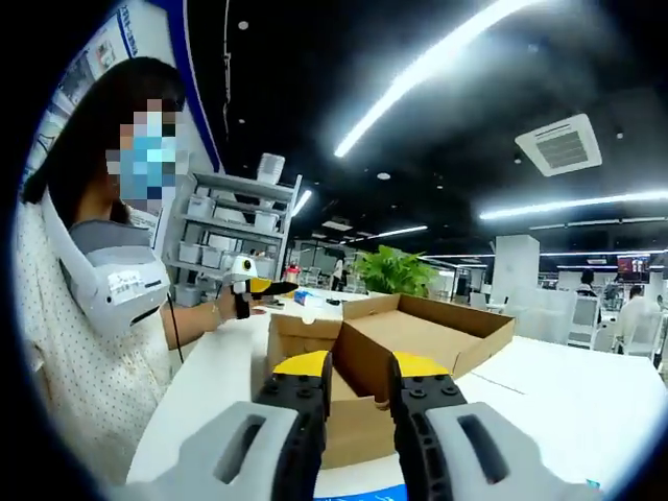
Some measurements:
**Estimate the camera's range to pixel (391, 239). Give it in feet.**
19.8

**how far past pixel (361, 335) is pixel (487, 203), depth-wise
Give it in feet.**
9.9

**Give the depth of pixel (193, 391) relative to the camera. Give it in feet.**
0.6

**Is pixel (256, 229) further away from the camera than pixel (353, 72)? True or false?**
true

**How far from the camera would you say pixel (496, 114) is (feet)?**
5.1

